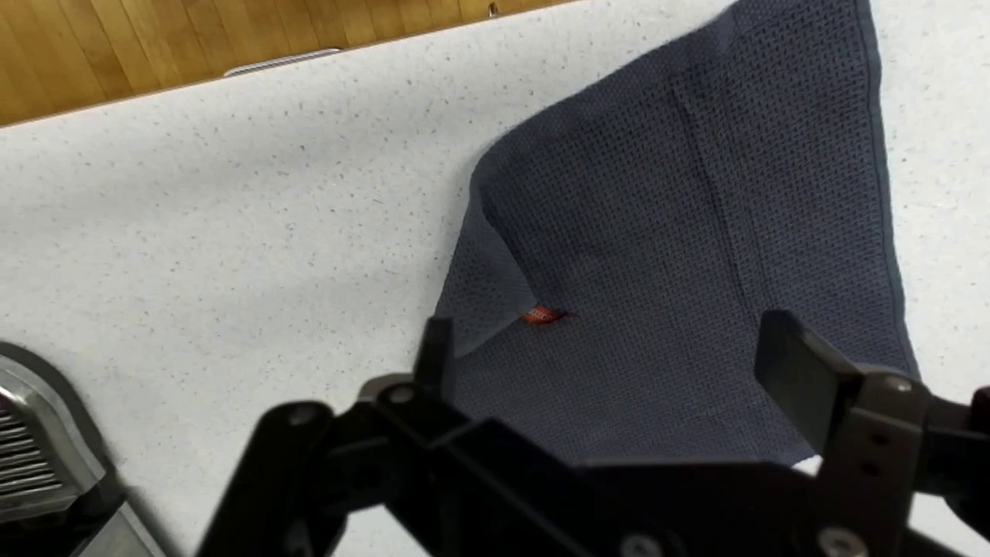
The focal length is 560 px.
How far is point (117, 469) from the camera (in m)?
0.472
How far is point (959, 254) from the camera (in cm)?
37.4
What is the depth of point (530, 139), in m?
0.339
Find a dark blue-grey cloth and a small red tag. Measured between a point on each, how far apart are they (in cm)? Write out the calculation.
Dark blue-grey cloth: at (664, 231), depth ≈ 36.5 cm
Small red tag: at (543, 315), depth ≈ 39.3 cm
Offset across the image ≈ 9.5 cm
Depth offset = 39.3 − 36.5 = 2.8 cm
Total distance = √(offset across the image² + depth offset²) = √(9.5² + 2.8²) = 9.9 cm
